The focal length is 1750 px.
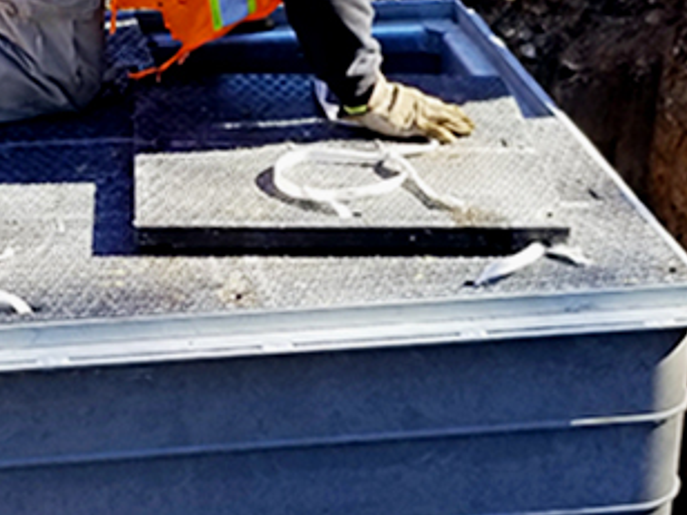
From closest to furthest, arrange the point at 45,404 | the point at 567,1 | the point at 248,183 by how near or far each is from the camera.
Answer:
the point at 45,404 → the point at 248,183 → the point at 567,1

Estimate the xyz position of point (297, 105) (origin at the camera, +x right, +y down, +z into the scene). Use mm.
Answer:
(-96, -317, 3648)

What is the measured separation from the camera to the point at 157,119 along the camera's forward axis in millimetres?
3513

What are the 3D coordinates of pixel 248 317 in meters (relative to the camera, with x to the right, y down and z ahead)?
(-0.15, 0.10, 2.81)

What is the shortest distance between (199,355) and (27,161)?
861mm

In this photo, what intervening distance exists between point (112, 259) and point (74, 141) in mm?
567

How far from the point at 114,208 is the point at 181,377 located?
0.56 metres

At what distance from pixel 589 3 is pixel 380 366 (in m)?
2.59

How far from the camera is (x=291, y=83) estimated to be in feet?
12.3

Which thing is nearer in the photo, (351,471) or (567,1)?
(351,471)

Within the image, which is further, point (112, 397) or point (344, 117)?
point (344, 117)

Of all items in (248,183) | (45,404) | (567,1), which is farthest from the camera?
(567,1)

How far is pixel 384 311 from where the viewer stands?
9.40 ft

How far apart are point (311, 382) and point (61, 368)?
411 millimetres

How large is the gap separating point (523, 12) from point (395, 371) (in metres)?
2.53

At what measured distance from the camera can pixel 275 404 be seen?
2.85 meters

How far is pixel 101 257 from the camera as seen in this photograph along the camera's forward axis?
10.00 feet

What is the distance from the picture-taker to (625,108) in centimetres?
525

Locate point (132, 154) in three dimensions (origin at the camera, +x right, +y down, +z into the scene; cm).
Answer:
(-42, -21, 347)

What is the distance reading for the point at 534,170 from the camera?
3397 mm

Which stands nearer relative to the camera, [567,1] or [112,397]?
[112,397]

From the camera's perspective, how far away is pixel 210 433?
9.30ft

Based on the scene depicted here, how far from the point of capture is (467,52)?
4.01 m
